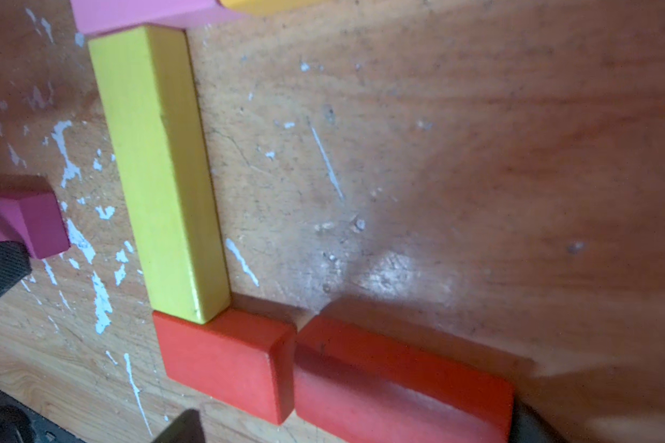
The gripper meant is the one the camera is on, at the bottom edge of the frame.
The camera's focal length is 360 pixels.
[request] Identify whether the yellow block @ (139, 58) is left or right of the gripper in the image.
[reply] left
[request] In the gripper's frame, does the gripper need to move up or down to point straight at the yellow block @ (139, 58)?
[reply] up
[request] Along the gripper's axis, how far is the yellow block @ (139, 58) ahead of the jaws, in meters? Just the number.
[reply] 0.055
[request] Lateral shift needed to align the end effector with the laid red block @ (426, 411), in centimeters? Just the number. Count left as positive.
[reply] -1.7
